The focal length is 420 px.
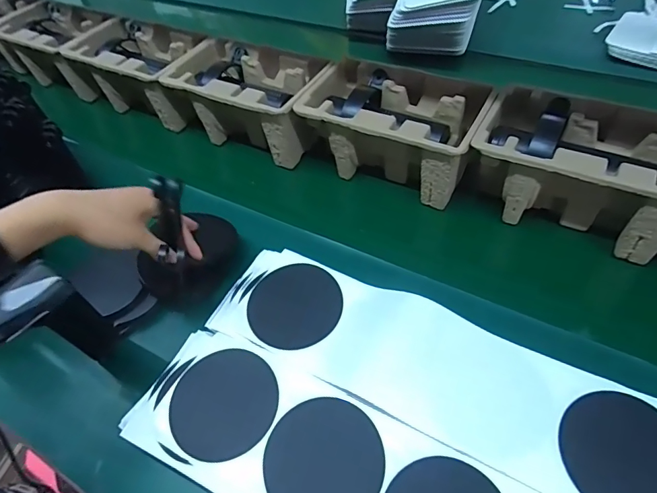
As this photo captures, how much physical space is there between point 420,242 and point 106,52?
0.60 m

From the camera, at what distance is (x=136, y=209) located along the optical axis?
0.38 metres

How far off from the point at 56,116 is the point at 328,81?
663 millimetres

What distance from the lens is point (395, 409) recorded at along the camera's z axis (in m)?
0.36

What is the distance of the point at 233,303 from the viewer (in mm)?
436

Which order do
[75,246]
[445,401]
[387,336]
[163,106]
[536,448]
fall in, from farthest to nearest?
[163,106] → [75,246] → [387,336] → [445,401] → [536,448]

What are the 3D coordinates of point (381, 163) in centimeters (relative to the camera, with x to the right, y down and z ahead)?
(7.6, -11.8, 60.4)

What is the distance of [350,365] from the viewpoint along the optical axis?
382mm

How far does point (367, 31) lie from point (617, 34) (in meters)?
0.45

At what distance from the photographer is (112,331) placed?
1.501ft

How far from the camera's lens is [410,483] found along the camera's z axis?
12.45 inches

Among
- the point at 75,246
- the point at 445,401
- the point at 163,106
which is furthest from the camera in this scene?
the point at 163,106

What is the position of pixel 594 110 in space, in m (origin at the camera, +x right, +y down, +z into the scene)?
(0.310, -0.158, 0.491)

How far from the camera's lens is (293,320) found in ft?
1.36

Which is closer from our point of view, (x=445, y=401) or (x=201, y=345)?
(x=445, y=401)

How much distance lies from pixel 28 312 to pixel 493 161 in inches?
18.43

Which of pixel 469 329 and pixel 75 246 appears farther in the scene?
pixel 75 246

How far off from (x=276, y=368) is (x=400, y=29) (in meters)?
0.68

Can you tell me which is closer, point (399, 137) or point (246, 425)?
point (246, 425)

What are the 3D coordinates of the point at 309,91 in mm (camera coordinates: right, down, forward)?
(-26, -206, 563)

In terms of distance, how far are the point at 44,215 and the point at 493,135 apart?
0.47m

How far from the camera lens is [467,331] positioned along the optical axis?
1.259 ft

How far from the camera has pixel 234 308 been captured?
1.415ft
